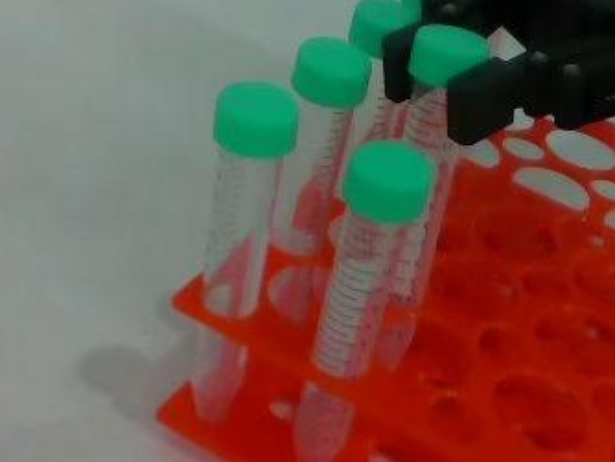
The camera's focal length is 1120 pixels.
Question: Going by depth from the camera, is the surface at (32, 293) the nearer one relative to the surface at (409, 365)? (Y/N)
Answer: N

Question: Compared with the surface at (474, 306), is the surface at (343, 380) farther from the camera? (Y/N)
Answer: N

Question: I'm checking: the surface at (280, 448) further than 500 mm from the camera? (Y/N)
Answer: N

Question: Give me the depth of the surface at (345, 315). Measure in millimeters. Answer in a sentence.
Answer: From the lens, the surface at (345, 315) is about 276 mm away.

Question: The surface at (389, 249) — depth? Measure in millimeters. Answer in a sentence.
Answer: Seen from the camera, the surface at (389, 249) lies at a depth of 261 mm.

